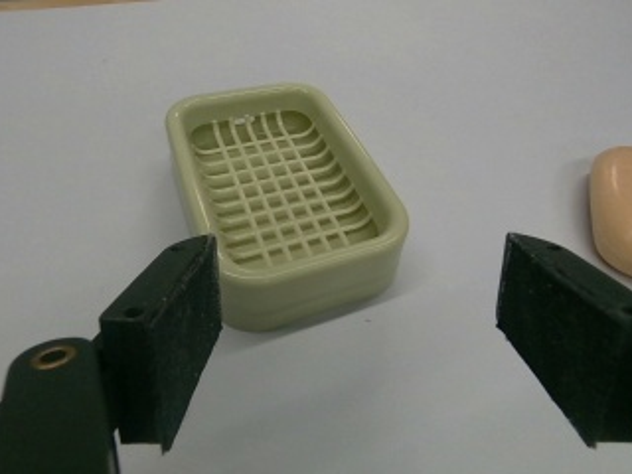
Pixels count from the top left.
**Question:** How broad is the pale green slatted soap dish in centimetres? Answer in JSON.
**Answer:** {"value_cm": 8.4}

